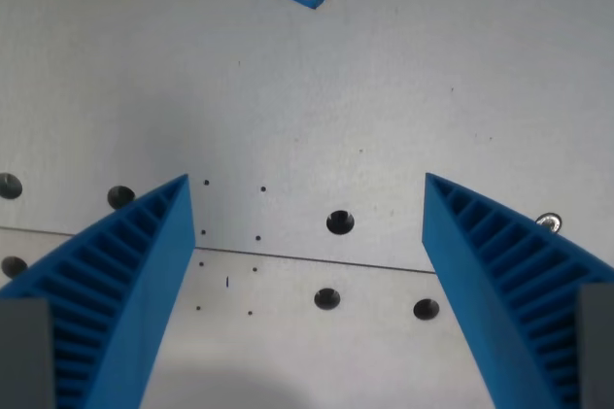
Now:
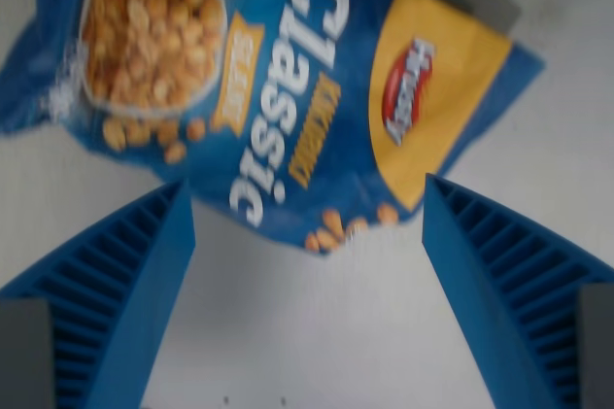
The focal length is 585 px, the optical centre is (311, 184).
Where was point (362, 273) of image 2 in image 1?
[354, 50]
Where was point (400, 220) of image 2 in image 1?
out of view
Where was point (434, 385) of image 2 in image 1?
[415, 185]
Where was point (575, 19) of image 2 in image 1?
out of view
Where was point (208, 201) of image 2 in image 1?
out of view
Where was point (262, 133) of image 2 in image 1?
out of view
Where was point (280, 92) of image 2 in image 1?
out of view
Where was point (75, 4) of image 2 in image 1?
out of view
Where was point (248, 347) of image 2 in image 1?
[232, 127]
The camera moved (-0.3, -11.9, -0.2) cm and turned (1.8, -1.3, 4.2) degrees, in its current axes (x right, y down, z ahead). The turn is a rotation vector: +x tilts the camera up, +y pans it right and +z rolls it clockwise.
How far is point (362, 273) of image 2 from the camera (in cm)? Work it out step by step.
Match in image 1: (354, 50)
Lens distortion: small
With the camera's turn undone = (354, 50) rotated by (-1.8, 1.3, -4.2) degrees = (358, 66)
Disparity in y = 66 - 273 = -207 px
Pixels from centre = 66 - 184 = -118 px
Depth = (focal length * move down - pixels from centre * move ahead) / disparity = (585 * (-11.9) - (-118) * (-0.2)) / (-207) = (-6961.5 - 23.6) / (-207) = -6985.1 / (-207) = 33.7 cm
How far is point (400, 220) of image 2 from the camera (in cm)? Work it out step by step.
Match in image 1: out of view, so can't triangulate
Estimated depth: about 28.6 cm
